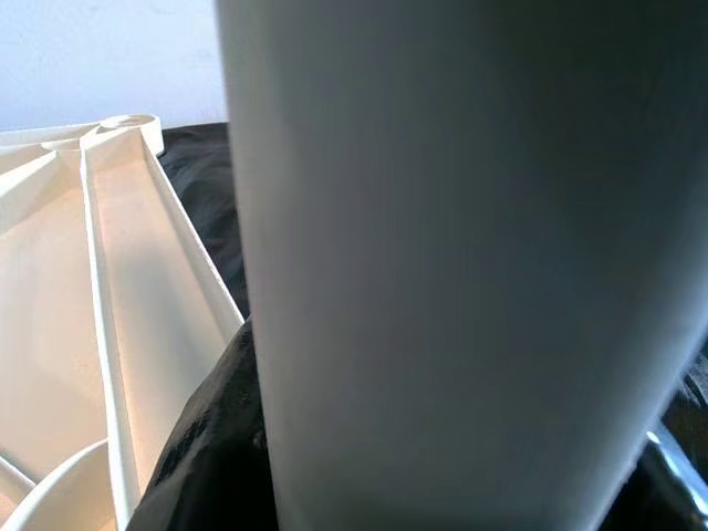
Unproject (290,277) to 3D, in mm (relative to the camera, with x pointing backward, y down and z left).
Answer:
(-61, 2, 9)

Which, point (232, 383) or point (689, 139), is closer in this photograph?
point (689, 139)

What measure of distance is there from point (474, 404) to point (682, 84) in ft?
0.133

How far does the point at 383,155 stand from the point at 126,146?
13.85 inches

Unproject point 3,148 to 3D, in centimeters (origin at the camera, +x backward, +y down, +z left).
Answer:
(-30.7, -7.6, 24.1)

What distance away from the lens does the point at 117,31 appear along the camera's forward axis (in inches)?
16.16

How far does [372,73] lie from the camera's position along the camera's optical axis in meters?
0.046

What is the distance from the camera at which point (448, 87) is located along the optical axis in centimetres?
4.4

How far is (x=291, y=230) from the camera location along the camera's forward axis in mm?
59

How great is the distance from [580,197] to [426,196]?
15mm

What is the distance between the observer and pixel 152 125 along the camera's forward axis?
361 mm

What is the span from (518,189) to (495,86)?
0.034 feet

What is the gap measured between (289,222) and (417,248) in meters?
0.018

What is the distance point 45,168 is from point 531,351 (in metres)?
0.330

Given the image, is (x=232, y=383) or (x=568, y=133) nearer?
(x=568, y=133)

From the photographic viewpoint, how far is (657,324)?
58mm

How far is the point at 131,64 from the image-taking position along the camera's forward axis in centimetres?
42.5

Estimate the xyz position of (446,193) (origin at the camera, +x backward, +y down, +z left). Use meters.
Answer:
(-0.048, -0.007, -0.010)

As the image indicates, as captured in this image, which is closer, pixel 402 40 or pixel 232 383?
pixel 402 40

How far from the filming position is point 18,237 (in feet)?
0.776

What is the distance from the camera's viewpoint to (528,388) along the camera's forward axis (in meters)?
0.054
